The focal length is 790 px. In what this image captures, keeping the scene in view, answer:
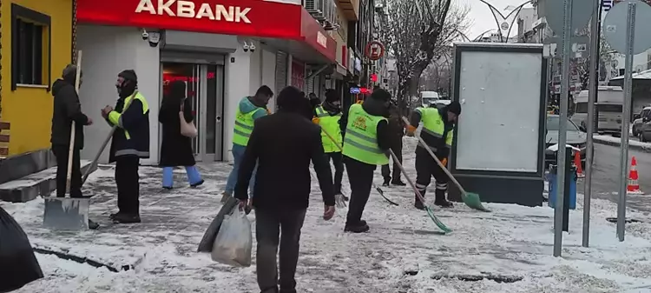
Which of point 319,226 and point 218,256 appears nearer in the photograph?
point 218,256

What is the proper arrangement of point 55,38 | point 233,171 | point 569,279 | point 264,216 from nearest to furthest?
point 264,216 < point 569,279 < point 233,171 < point 55,38

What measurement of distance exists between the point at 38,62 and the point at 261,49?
23.1 feet

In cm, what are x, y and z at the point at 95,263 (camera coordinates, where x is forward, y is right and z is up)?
(675, -197, -100)

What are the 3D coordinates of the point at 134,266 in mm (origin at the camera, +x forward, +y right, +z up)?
(6801, -1651, -1034)

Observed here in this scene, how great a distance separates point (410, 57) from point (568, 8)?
116 feet

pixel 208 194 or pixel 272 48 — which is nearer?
pixel 208 194

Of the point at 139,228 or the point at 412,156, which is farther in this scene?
the point at 412,156

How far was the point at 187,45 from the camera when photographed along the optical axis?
16.0 meters

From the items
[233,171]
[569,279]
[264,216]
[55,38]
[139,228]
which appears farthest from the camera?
[55,38]

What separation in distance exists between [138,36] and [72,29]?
267 cm

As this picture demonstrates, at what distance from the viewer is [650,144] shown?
33.1 m

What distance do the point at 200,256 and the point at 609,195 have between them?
389 inches

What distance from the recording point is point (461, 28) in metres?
47.1

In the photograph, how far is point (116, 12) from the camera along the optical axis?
50.5 feet

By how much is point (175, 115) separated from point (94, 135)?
16.1ft

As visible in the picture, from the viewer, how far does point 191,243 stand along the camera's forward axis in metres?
7.91

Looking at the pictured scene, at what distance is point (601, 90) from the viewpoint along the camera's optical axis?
44.7 metres

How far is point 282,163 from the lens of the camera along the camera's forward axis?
562 centimetres

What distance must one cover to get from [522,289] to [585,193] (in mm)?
2164

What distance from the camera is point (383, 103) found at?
352 inches

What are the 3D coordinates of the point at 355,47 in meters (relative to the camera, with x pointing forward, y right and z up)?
(44.31, 1.68, 5.56)

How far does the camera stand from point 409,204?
11.6m
